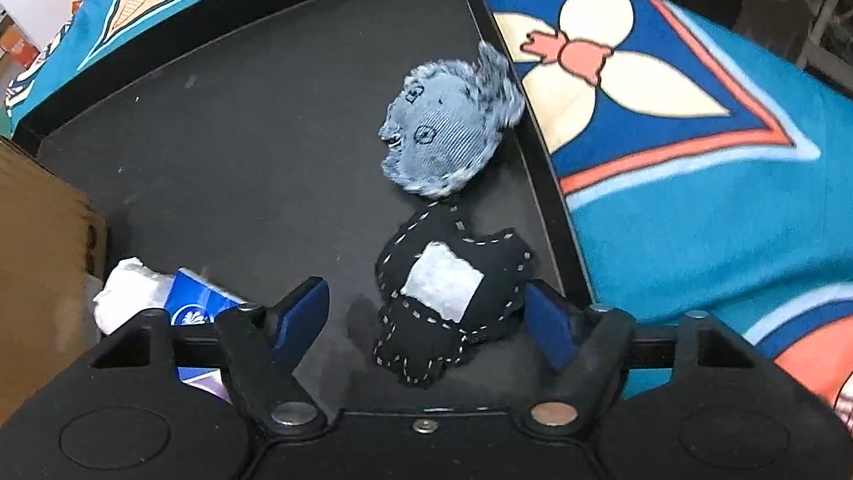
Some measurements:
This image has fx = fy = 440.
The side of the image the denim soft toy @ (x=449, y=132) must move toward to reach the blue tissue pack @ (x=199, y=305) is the left.
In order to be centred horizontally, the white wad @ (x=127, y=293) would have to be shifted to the right.
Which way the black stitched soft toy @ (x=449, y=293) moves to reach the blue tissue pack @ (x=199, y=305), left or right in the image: left.
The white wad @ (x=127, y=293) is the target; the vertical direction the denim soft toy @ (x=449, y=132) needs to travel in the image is down.
